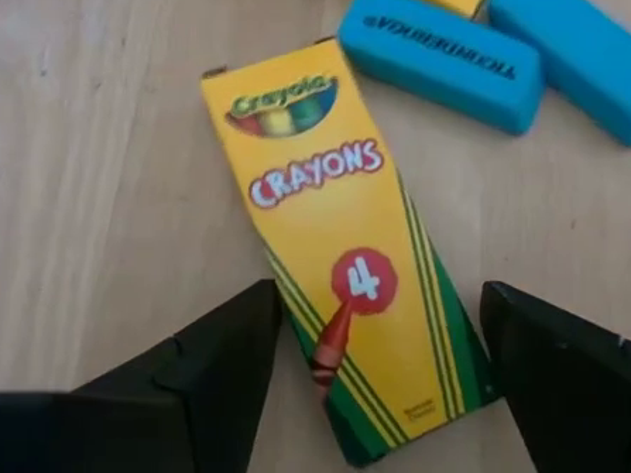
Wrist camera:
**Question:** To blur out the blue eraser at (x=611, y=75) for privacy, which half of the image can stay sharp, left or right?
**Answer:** left

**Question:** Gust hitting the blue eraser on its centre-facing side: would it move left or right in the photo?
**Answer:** right

